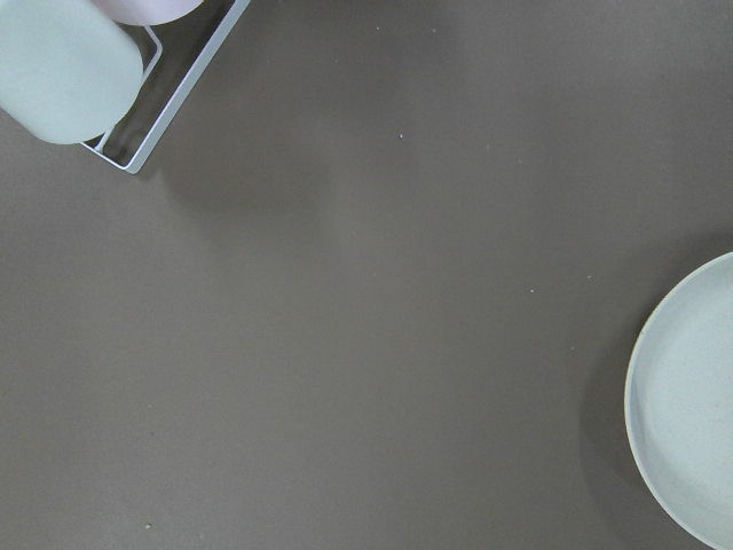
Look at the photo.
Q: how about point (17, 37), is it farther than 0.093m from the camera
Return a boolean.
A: True
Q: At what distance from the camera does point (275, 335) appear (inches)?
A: 14.2in.
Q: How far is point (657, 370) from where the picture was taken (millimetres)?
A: 347mm.
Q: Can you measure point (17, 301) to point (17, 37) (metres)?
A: 0.211m.
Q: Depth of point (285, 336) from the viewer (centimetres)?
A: 36.0cm.
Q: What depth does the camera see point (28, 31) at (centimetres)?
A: 22.1cm.
